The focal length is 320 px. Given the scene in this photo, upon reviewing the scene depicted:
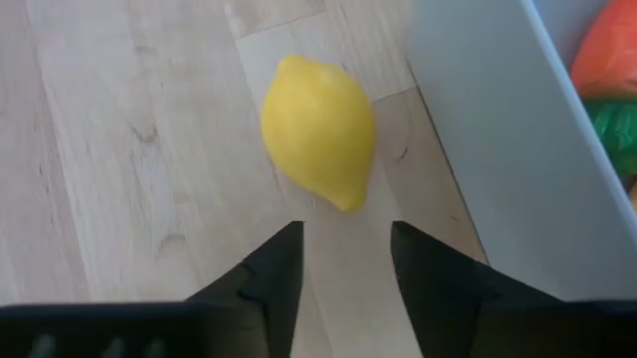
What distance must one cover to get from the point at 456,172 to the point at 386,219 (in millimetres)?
36

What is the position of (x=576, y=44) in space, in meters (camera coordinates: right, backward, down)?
(0.115, -0.143, -0.062)

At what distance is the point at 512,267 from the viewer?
0.115m

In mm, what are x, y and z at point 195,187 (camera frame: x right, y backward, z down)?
(-56, -144, 2)

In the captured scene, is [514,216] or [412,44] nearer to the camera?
[514,216]

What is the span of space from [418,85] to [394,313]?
102 mm

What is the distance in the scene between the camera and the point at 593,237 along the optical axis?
69 mm

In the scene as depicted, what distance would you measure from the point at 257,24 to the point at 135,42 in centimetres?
5.9

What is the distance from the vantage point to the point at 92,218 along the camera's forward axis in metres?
0.143

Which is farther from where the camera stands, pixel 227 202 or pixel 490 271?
pixel 227 202

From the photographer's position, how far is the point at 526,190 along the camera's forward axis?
0.089m

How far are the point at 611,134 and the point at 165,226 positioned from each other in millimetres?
178

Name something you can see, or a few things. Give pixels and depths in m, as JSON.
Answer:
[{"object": "yellow lemon", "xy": [318, 129], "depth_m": 0.108}, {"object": "tupperware", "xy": [488, 149], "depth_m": 0.102}]

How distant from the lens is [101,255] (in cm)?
14.1

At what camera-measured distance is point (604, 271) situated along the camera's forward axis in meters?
0.070

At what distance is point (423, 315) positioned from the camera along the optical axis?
0.082 meters

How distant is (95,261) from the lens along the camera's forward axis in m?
0.141

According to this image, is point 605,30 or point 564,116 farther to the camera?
point 605,30
